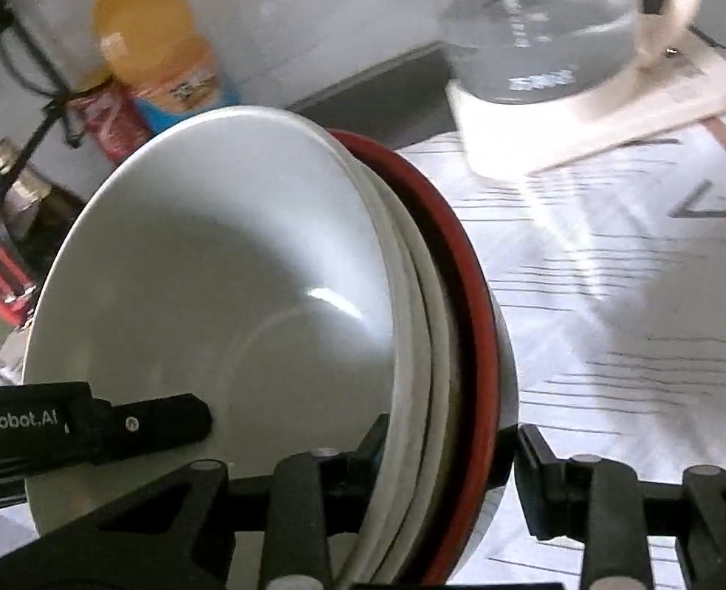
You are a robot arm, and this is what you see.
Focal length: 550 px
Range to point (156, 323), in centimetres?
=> 18.1 cm
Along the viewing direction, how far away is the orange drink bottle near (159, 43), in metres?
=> 0.393 m
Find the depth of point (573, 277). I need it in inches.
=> 12.5 in
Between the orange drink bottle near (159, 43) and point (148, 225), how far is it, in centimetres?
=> 30.3 cm
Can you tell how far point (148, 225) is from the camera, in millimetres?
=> 169 mm
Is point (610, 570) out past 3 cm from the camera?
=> yes
